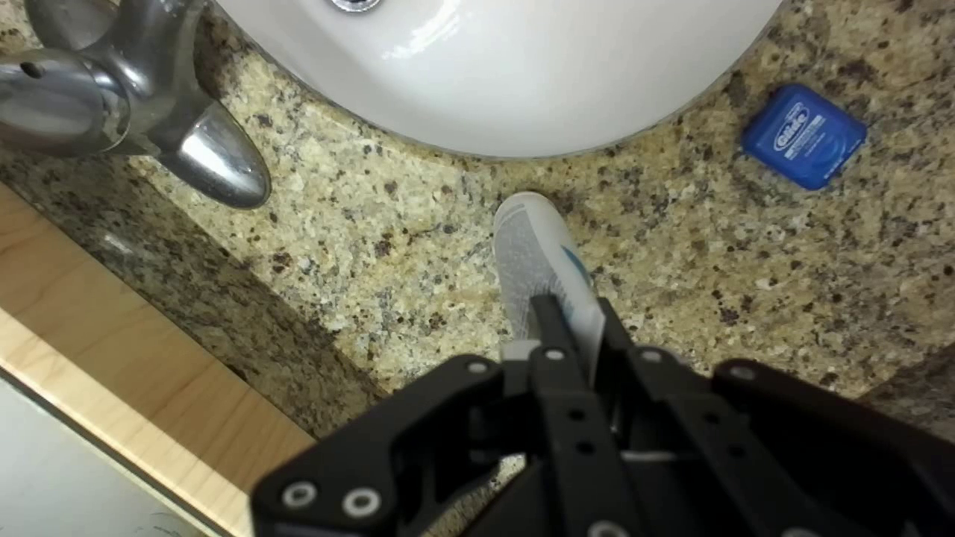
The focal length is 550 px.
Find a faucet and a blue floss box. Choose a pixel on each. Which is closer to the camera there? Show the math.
Faucet: at (101, 92), depth ≈ 24.8 cm
Blue floss box: at (803, 136), depth ≈ 28.4 cm
Depths: 24.8 < 28.4
Closer: faucet
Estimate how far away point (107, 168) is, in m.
0.322
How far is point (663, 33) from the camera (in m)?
0.289
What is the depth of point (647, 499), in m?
0.086
